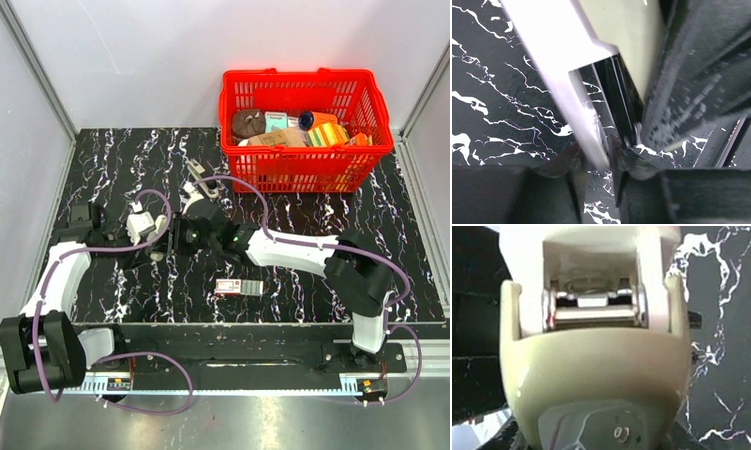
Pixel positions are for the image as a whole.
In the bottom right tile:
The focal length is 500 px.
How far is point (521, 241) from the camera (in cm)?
9.5
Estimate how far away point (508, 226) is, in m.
0.098
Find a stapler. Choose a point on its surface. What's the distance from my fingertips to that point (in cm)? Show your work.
Where the fingertips would meet: at (599, 414), depth ≈ 14.9 cm
Stapler: at (596, 332), depth ≈ 8.9 cm
Forward = object depth - fingertip depth = 8.9 - 14.9 = -6.0 cm
Right of the fingertips ≈ 0.0 cm
Down from the fingertips ≈ -2.2 cm
Straight-line distance = √(forward² + right² + down²) = √((-6.0)² + 0.0² + (-2.2)²) = 6.4 cm
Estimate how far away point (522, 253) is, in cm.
9.5
